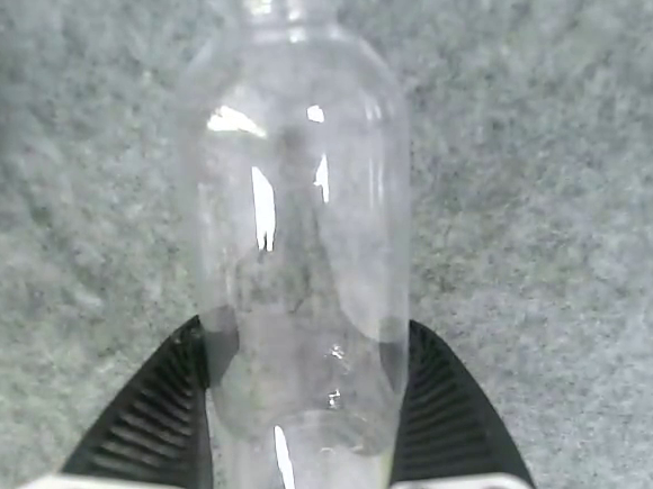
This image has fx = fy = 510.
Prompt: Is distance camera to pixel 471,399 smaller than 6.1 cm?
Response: no

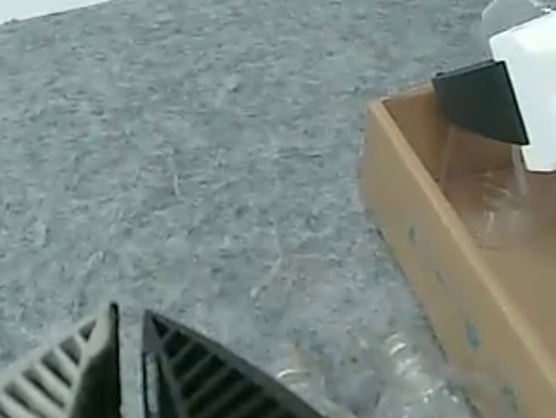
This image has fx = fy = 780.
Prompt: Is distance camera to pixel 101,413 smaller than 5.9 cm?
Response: no

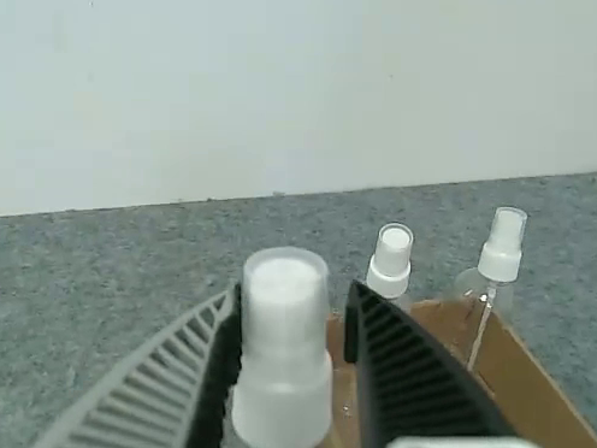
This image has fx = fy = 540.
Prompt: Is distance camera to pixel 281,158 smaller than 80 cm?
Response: yes

